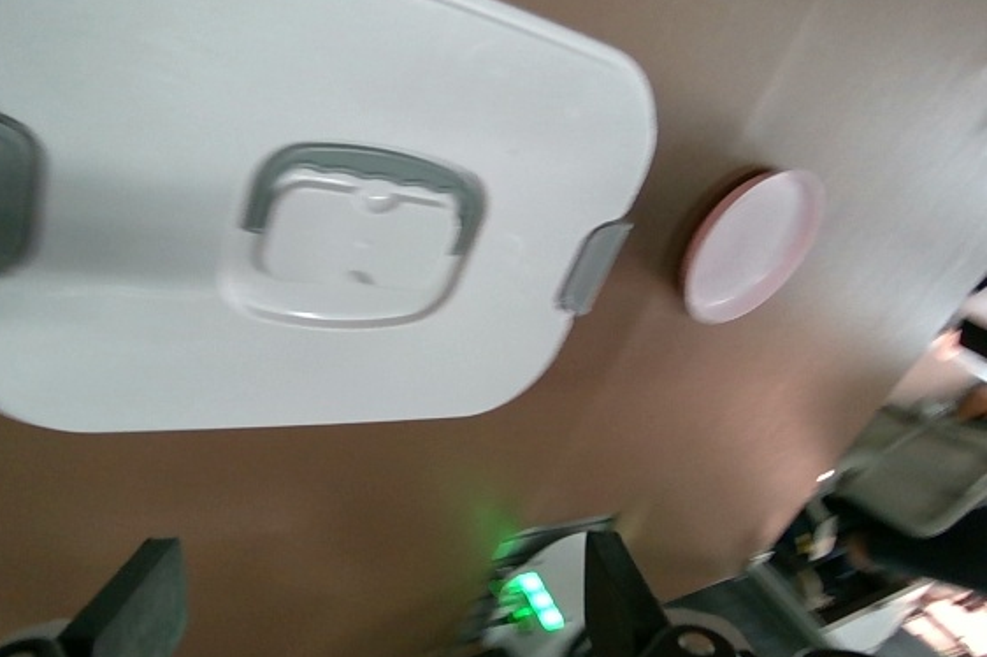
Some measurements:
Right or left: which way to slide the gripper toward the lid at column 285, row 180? left
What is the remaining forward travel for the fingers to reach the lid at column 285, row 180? 14.3 cm
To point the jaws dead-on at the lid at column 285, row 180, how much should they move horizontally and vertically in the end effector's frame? left by 5.4 cm; up by 9.9 cm
